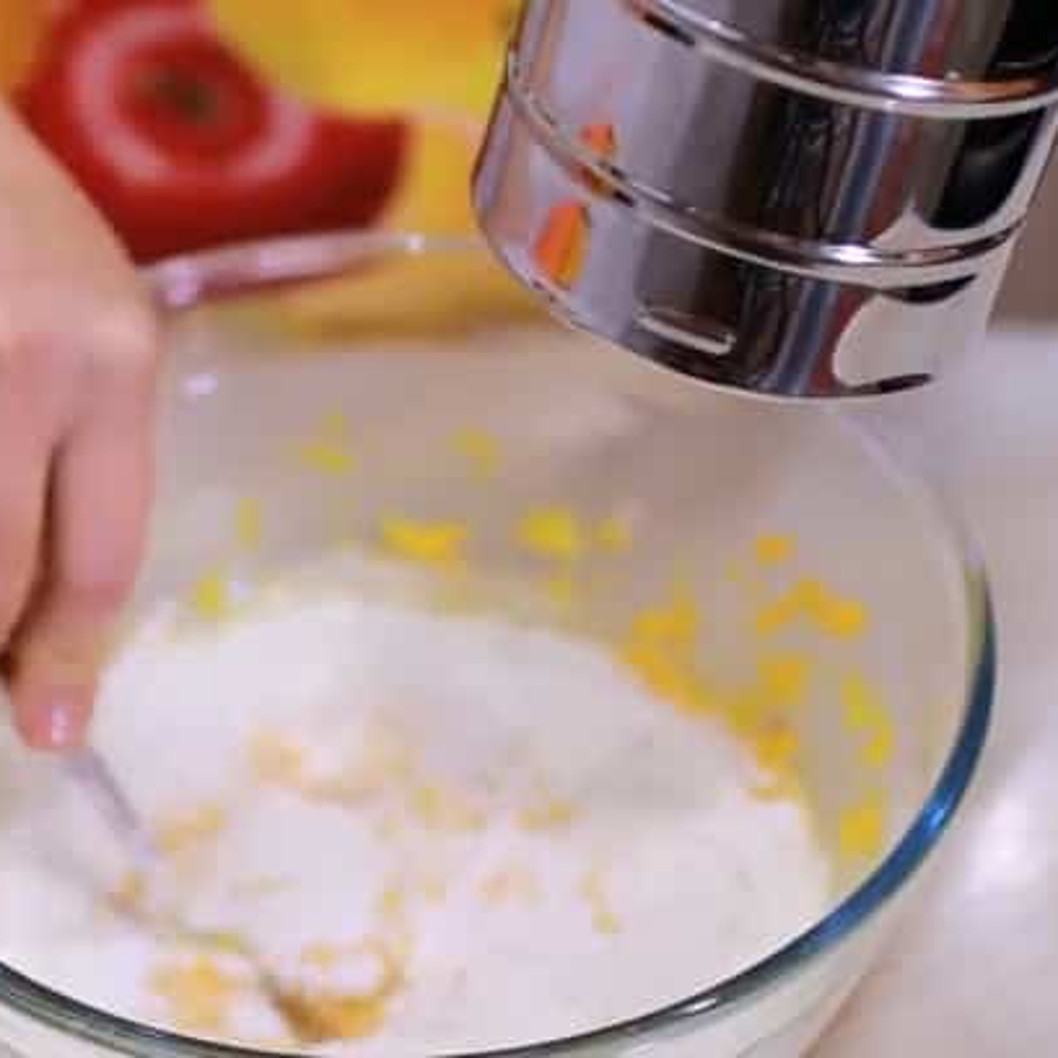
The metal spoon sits 0.669 meters from the camera.
